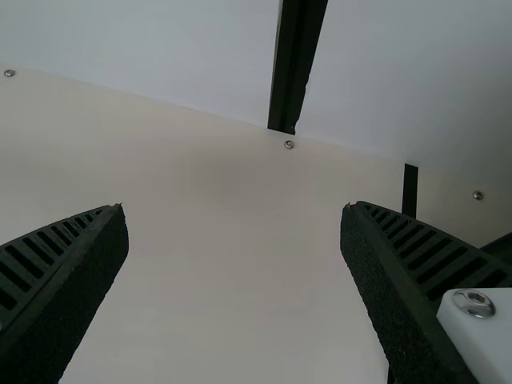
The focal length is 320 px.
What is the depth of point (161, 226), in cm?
37.1
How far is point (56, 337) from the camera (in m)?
0.07
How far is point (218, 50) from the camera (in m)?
0.35
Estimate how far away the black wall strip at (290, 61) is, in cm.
35.4
